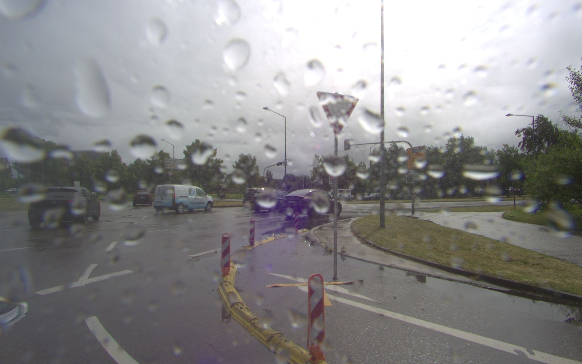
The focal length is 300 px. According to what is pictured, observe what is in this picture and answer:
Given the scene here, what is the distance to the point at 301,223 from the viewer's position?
35.7 feet

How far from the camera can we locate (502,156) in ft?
243

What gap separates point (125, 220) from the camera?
1439cm

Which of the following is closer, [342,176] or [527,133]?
[527,133]

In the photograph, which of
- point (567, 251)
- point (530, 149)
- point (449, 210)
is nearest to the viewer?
point (567, 251)

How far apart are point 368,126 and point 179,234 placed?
25.1 ft

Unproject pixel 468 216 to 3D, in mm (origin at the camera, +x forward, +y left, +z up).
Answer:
(19132, -11409, -1767)

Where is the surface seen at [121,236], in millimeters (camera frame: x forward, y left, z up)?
(9571, 5473, -1501)

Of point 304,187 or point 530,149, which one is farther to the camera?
point 304,187

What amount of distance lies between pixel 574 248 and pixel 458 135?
63598mm

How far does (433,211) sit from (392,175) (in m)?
33.8

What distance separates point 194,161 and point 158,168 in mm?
9109

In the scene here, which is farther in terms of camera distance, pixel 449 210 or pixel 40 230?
pixel 449 210

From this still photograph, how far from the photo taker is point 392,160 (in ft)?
191

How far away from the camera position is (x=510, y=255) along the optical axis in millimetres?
7266

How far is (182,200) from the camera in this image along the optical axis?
19046 mm

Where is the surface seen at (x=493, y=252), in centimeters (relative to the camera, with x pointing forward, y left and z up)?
(766, -520, -161)

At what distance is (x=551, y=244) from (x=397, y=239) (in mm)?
4635

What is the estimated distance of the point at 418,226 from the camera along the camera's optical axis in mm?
13798

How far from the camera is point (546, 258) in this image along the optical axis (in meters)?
6.97

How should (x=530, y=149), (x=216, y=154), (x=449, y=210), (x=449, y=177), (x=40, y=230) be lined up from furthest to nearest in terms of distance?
(x=449, y=177)
(x=216, y=154)
(x=530, y=149)
(x=449, y=210)
(x=40, y=230)

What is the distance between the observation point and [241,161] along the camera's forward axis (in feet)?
262

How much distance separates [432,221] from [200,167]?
41292mm
